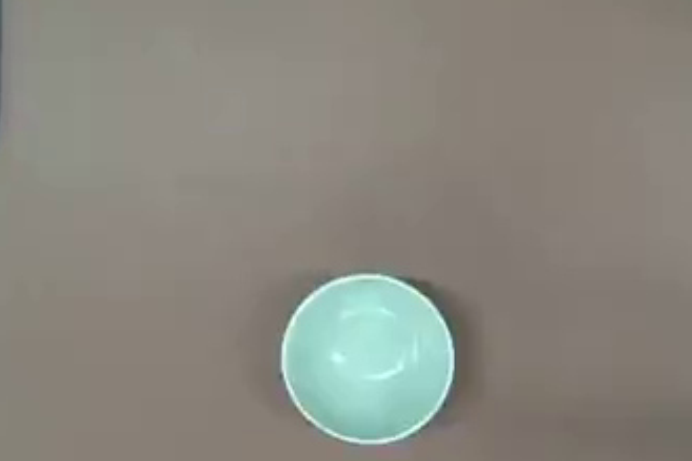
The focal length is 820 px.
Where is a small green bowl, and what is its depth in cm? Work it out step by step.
Position in the image: (369, 350)
Edges: (282, 358), (453, 358)
Span in the image = 453 - 282 = 171 px
Physical span ≈ 12.5 cm
Depth = focal length × physical span / span in the image = 820 × 12.5 / 171 = 59.9 cm
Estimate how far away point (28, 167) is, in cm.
61.8
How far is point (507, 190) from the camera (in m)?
0.597
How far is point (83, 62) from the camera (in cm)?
60.2
